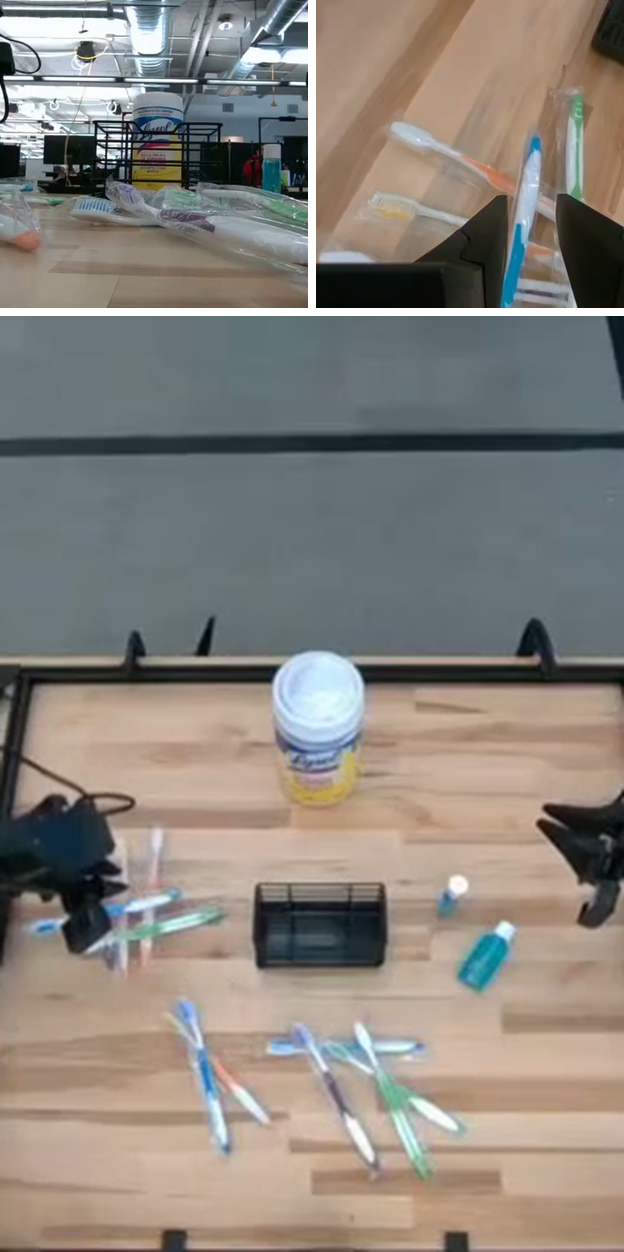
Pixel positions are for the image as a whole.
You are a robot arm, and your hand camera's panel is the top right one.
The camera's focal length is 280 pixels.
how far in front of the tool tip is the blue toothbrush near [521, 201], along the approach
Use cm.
~7.8 cm.
